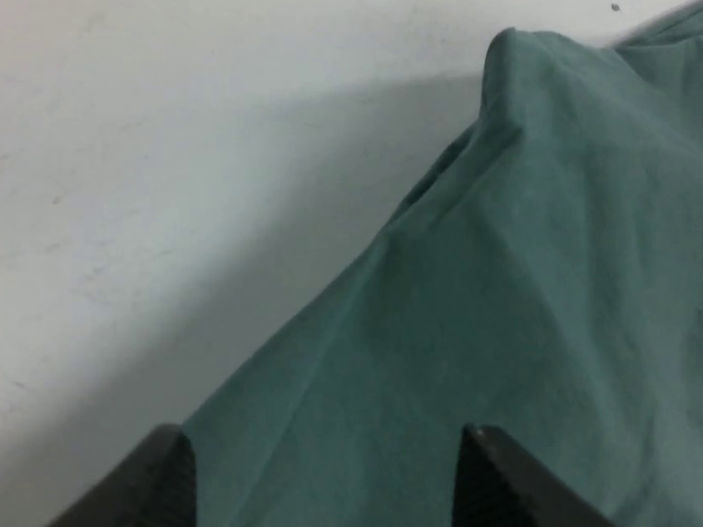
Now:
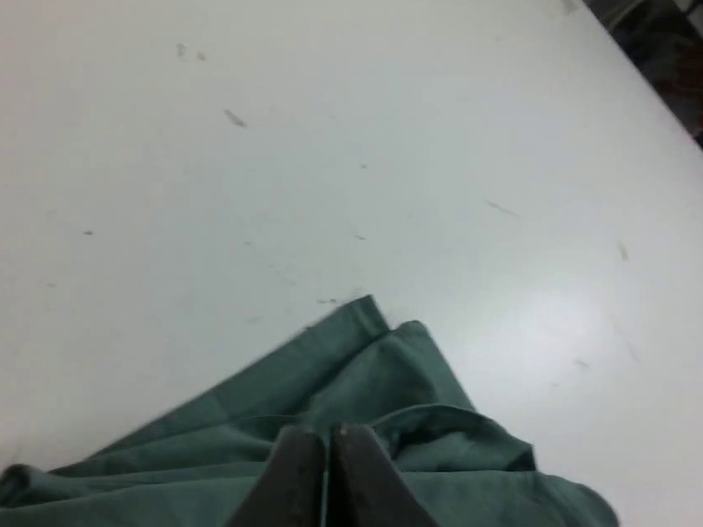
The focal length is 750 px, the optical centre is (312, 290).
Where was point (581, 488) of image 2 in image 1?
out of view
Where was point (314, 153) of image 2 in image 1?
out of view
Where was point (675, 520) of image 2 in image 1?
out of view
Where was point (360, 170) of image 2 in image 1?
out of view
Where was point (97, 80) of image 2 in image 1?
out of view
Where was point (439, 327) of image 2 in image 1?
out of view
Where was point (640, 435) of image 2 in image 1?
out of view
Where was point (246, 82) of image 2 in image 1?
out of view
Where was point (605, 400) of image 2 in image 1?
out of view
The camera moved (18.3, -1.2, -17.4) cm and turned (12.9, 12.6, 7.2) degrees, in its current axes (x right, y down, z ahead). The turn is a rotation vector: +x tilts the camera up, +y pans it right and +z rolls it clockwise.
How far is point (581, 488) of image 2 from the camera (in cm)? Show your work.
Same point in image 1: out of view, so can't triangulate
Estimated depth ≈ 48.7 cm
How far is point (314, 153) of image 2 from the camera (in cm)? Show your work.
Same point in image 1: out of view, so can't triangulate
Estimated depth ≈ 61.9 cm
